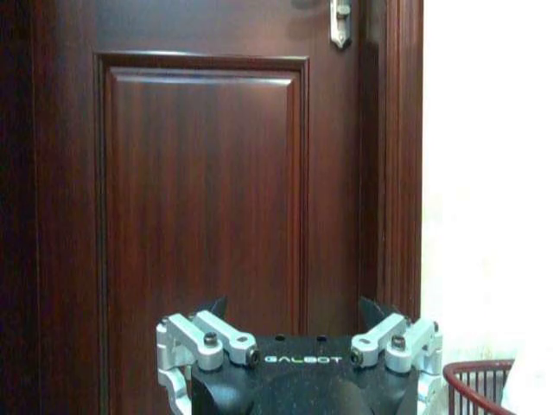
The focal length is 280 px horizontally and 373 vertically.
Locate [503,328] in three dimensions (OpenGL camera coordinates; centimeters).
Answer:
(43.4, -17.5, -54.6)

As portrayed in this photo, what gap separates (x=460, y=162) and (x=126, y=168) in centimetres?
67.4

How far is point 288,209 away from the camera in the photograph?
0.620 metres

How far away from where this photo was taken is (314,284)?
0.626m

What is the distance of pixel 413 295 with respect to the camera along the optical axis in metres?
0.514

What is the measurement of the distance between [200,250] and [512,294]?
24.97 inches

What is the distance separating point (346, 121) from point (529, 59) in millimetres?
357

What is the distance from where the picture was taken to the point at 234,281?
61.4 centimetres

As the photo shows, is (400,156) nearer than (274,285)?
Yes

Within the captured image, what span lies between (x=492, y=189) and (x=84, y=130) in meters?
0.828

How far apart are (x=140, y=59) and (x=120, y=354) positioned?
1.546 feet

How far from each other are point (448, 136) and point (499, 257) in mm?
205

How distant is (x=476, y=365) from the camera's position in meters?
0.510

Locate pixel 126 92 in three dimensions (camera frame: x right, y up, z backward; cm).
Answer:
(-32.5, 18.4, -58.5)

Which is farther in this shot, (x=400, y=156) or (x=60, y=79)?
(x=60, y=79)

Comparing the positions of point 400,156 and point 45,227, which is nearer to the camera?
point 400,156

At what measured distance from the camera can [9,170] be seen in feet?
1.691

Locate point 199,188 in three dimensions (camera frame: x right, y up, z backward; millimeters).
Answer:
(-177, 33, -603)

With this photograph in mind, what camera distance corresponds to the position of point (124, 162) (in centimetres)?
58.7

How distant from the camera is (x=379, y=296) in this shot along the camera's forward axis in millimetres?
536

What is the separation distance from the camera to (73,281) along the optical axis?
1.904ft
